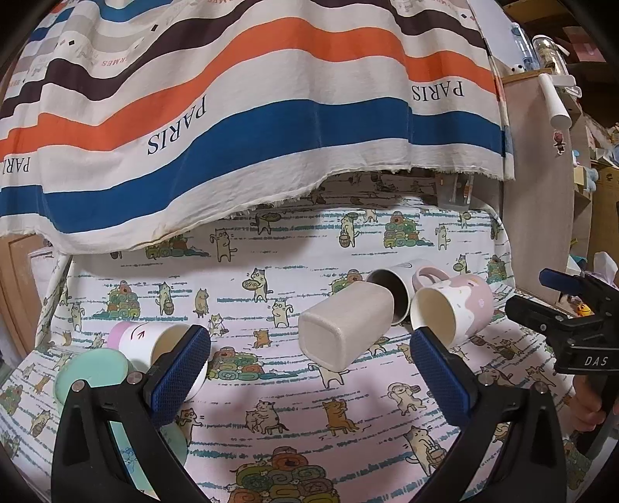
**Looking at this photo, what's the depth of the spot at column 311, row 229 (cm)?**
36.2 centimeters

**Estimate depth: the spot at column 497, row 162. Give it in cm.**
33.7 centimeters

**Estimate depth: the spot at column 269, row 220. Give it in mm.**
349 millimeters

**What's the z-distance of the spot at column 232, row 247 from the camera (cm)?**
34.4 centimeters

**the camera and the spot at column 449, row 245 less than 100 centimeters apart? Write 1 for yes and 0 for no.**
1

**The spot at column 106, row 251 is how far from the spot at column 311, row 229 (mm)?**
312 millimeters

